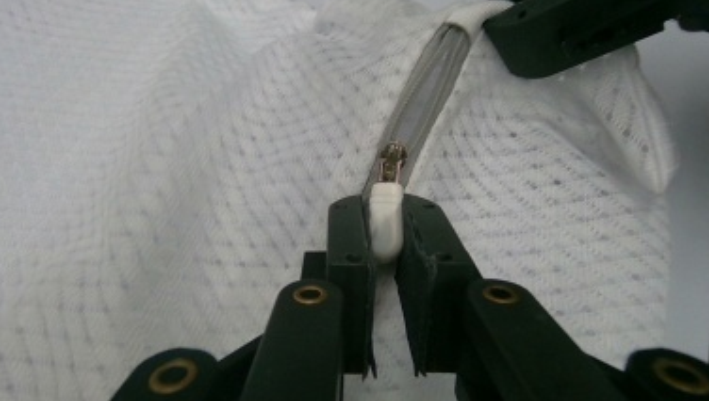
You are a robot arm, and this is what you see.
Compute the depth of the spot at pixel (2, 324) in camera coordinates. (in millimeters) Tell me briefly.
110 millimeters or so.
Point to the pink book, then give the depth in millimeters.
I can't find the pink book in this picture.
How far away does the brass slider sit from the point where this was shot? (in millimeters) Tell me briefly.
Somewhere near 111 millimeters.
